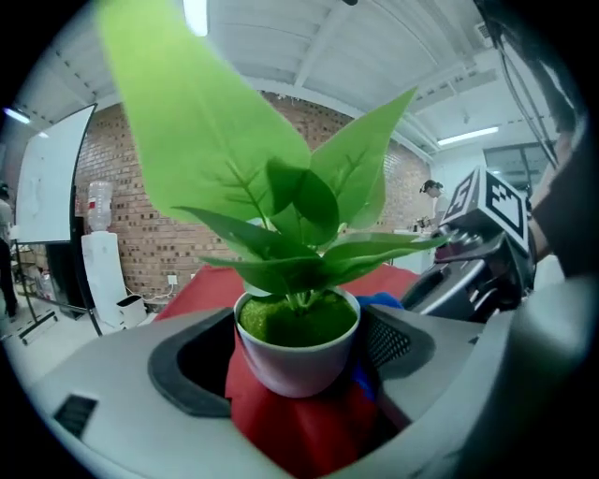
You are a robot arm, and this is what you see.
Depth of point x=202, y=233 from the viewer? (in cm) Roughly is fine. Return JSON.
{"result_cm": 130}
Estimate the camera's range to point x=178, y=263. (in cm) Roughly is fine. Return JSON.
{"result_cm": 122}
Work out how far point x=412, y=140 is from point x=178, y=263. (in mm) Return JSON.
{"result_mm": 5226}
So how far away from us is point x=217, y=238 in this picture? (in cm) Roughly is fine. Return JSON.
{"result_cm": 136}
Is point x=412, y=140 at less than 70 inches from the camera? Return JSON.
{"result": false}
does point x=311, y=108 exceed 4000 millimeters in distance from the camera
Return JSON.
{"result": false}
